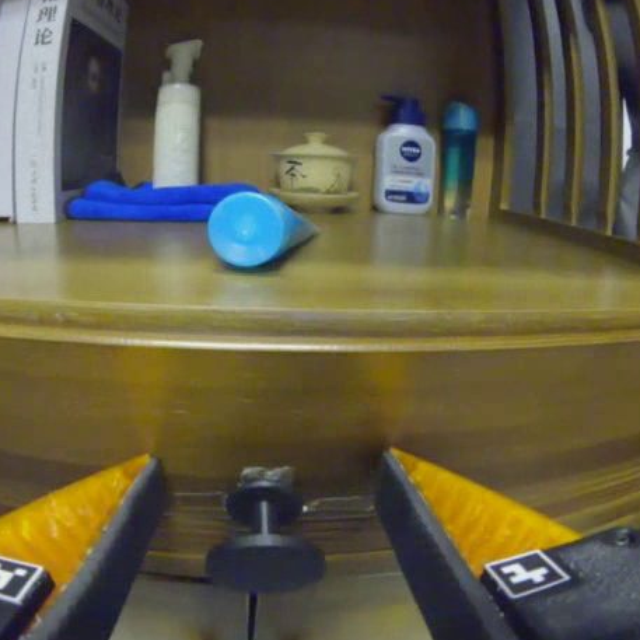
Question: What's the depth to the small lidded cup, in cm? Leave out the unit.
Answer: 38.5

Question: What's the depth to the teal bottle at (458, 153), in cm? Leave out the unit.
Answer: 43.8

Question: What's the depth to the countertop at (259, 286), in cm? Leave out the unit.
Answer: 15.5

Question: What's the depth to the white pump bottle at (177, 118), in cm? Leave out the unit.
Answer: 39.7

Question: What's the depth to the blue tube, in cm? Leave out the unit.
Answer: 17.1

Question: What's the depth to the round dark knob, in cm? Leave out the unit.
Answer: 10.3

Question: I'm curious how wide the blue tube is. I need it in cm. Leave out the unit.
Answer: 3.4

